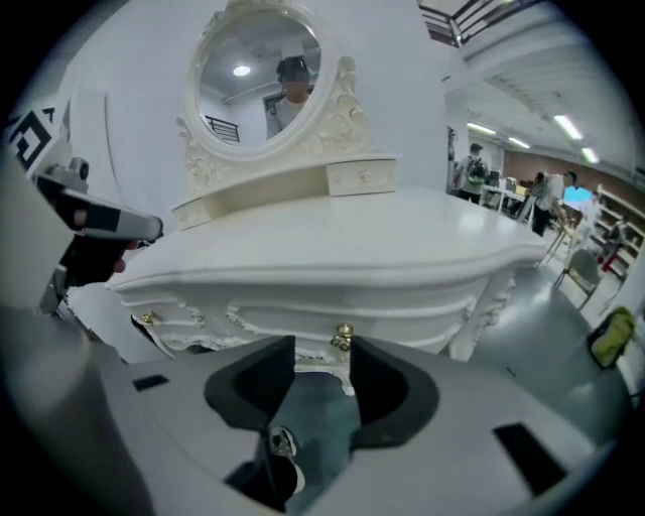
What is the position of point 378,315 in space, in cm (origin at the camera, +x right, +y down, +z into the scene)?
(5.1, 5.1, 13.0)

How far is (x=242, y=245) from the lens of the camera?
0.570ft

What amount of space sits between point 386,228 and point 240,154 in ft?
1.653

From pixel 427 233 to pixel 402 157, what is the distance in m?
0.447

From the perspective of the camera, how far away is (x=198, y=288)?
150 millimetres

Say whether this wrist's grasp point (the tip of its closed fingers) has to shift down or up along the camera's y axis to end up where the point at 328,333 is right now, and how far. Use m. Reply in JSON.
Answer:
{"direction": "down", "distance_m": 0.026}

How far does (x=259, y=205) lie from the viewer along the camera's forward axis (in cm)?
46.5

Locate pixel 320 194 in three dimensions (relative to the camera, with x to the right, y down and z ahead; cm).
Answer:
(-0.6, -20.1, 43.4)

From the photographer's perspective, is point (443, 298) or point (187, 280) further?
point (187, 280)

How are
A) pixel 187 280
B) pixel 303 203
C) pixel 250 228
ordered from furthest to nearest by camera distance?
pixel 303 203, pixel 250 228, pixel 187 280

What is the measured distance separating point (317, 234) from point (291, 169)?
0.846ft

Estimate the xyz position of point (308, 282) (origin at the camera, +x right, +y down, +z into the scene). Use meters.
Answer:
(-0.011, 0.017, 0.115)

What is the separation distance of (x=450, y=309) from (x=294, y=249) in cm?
16.8

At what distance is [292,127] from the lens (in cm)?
34.8

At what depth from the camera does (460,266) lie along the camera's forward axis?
0.092m

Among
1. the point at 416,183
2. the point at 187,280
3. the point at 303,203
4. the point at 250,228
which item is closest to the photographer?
the point at 187,280

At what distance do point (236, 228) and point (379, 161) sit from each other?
1.100 ft

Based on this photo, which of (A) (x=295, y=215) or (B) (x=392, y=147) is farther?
(B) (x=392, y=147)

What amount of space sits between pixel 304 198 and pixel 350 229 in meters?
0.301

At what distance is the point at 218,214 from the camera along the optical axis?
1.447ft

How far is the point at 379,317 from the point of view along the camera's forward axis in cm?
13.2

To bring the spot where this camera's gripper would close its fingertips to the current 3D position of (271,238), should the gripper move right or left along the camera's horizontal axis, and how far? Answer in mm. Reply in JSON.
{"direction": "left", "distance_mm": 55}

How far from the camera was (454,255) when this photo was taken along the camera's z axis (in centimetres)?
9.6

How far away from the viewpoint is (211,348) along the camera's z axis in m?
0.273

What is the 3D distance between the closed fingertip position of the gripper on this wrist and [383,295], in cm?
6.0

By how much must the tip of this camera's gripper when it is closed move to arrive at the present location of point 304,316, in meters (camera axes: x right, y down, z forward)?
(-0.011, 0.004, 0.041)
